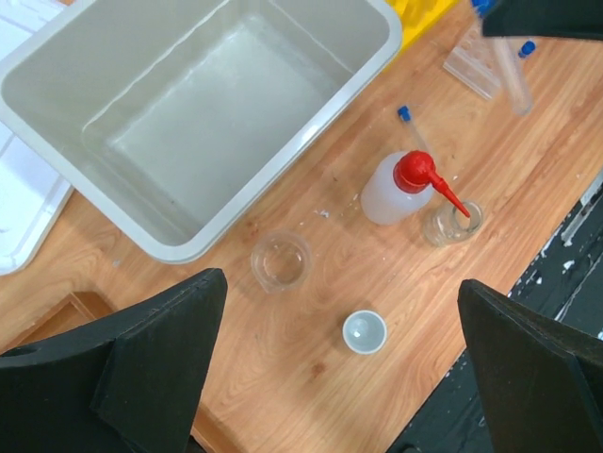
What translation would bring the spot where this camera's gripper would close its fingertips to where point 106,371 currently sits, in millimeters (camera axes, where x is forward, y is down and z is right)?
(-68, 7, -51)

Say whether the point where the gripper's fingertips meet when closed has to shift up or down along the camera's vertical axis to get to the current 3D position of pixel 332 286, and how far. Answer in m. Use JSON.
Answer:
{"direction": "down", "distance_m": 0.048}

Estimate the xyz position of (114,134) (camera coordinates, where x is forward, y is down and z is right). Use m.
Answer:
(0.468, -0.101, -0.204)

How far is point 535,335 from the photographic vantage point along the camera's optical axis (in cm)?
8.5

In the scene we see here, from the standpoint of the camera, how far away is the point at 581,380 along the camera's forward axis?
0.067 meters

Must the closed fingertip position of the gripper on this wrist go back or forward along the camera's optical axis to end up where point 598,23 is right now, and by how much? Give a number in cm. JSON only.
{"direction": "forward", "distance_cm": 5.2}

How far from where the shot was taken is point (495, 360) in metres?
0.107

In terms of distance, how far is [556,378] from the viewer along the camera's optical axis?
0.075 meters

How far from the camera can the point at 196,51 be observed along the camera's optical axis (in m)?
0.475

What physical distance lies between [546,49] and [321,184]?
354mm

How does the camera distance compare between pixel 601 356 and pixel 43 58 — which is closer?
pixel 601 356

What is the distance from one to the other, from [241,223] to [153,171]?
4.47 inches

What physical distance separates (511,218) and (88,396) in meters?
0.496

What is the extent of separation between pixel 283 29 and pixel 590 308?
0.495 m

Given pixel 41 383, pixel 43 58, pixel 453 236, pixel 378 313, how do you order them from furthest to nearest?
1. pixel 378 313
2. pixel 453 236
3. pixel 43 58
4. pixel 41 383

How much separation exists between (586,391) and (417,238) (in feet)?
1.352

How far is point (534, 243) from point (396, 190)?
0.759 ft

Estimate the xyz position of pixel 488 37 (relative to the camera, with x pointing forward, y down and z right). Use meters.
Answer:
(0.228, -0.111, 0.109)

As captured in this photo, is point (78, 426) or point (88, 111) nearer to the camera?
point (78, 426)

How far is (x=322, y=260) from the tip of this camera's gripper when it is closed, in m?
0.315

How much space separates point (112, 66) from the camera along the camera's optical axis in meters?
0.408

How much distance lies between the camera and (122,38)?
392 millimetres

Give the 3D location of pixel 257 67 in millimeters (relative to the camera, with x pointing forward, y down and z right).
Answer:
(490, -188, -51)

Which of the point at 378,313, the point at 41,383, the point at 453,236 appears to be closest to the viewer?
the point at 41,383

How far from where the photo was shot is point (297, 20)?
0.454m

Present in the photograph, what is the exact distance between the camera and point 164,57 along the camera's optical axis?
44.6 centimetres

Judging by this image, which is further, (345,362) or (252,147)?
(252,147)
